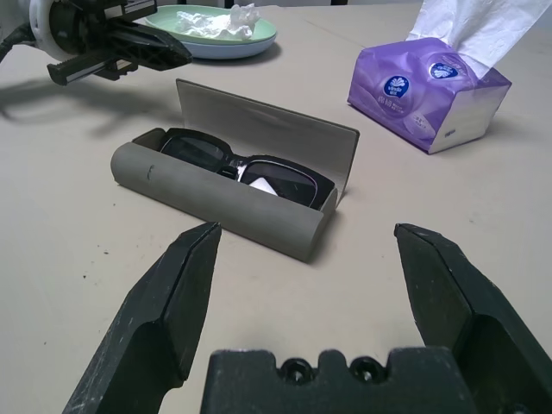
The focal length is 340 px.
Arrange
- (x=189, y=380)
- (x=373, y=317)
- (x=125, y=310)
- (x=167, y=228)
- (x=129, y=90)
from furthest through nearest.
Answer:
(x=129, y=90) > (x=167, y=228) > (x=373, y=317) > (x=189, y=380) > (x=125, y=310)

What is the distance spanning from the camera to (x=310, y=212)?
0.201 metres

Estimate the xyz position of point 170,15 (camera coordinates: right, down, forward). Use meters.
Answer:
(-0.162, -0.305, 0.533)

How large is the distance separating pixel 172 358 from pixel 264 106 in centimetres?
20.7

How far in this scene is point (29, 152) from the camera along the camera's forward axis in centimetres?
26.2

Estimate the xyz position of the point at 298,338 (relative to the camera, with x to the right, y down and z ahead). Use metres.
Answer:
(0.013, 0.065, 0.168)

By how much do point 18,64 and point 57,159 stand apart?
0.222m

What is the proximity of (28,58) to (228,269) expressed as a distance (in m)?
0.403

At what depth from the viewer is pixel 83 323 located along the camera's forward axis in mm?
162

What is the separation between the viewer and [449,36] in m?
0.317

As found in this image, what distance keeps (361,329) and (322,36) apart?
0.583 m

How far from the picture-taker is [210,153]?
248 mm

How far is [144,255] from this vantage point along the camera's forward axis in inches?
7.77

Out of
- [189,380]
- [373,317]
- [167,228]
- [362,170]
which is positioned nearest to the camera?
[189,380]

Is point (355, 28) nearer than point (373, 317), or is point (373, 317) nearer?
point (373, 317)

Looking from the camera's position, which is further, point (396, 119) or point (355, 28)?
point (355, 28)

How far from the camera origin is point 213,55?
44.7 centimetres

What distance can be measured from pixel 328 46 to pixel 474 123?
0.322 metres

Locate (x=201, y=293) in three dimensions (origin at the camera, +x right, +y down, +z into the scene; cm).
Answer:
(-2.2, 2.6, 10.3)

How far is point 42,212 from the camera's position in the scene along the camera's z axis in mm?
215

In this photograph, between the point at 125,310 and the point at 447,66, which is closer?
the point at 125,310

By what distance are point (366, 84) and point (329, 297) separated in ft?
0.831

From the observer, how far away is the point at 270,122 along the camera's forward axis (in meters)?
0.260
